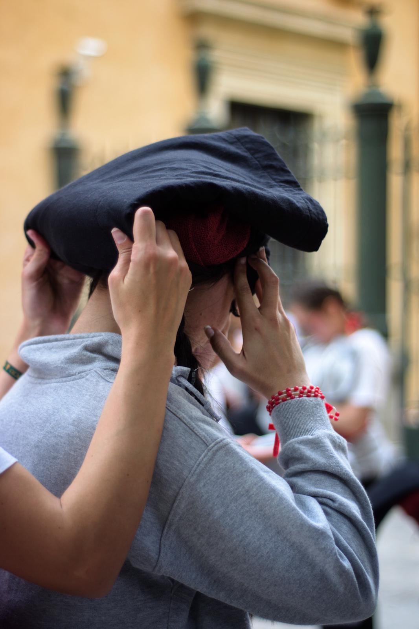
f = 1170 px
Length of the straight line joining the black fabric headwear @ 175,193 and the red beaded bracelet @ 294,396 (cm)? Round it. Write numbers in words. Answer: thirty-three centimetres
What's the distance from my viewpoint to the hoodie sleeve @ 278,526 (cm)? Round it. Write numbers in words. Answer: one hundred forty centimetres
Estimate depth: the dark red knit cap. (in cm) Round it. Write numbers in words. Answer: one hundred forty-eight centimetres
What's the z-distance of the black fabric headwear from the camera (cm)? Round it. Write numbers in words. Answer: one hundred forty-two centimetres
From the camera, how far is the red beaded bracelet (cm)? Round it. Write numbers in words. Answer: one hundred fifty-seven centimetres
